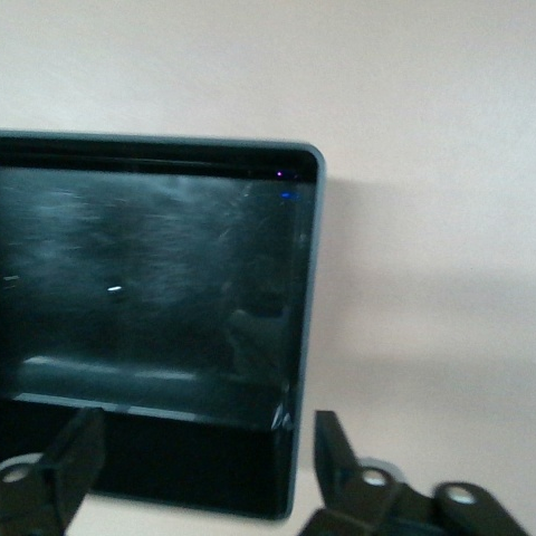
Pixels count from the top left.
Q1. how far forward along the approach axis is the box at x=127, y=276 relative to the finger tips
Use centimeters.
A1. About 18 cm along the axis.

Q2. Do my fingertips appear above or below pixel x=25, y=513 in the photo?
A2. In the photo, the fingertips are above pixel x=25, y=513.

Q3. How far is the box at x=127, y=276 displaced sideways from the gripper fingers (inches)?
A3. Approximately 3 in left.

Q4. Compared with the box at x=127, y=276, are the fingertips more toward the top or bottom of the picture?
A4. The fingertips are closer to the bottom edge than the box at x=127, y=276.

